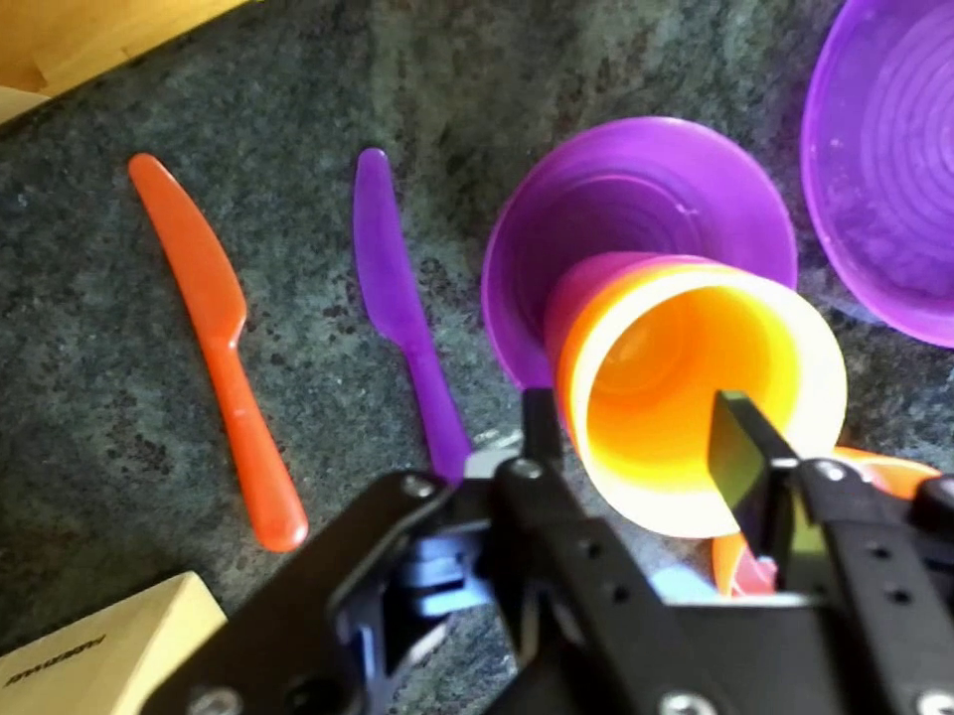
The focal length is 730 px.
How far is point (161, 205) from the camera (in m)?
0.285
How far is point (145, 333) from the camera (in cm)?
29.8
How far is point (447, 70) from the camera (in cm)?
28.8
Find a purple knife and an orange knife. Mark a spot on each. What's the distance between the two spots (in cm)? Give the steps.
Purple knife: at (401, 297), depth ~ 30.5 cm
Orange knife: at (217, 329), depth ~ 29.7 cm
Offset across the image ~ 7.5 cm
Depth offset = 30.5 - 29.7 = 0.8 cm
Distance = sqrt(offset across the image**2 + depth offset**2) = sqrt(7.5**2 + 0.8**2) = 7.5 cm
